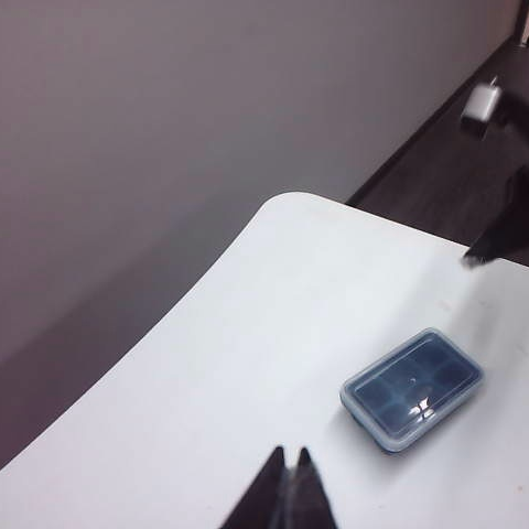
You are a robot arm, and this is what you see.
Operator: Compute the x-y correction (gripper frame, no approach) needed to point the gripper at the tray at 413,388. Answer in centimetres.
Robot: The gripper should go 6.9 cm right and 20.6 cm down.
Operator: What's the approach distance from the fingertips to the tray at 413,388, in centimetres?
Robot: About 24.4 cm along the axis.
